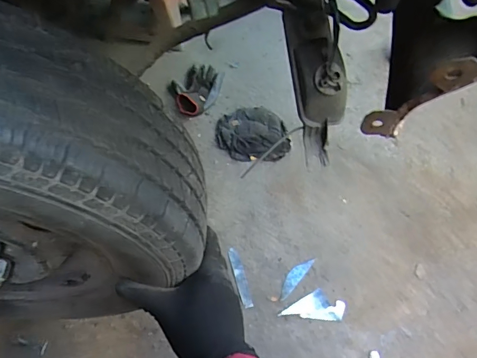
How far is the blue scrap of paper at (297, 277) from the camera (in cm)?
84.6
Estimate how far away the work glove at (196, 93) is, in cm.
110.9
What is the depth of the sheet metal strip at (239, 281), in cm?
84.9
